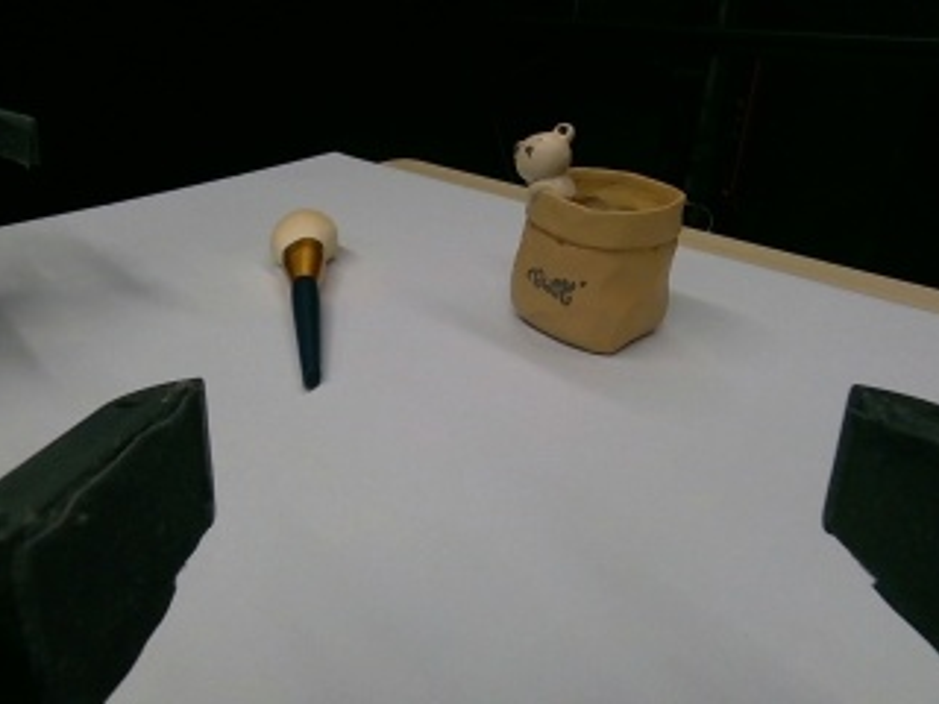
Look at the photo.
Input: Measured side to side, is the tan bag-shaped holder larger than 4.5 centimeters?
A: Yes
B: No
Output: A: Yes
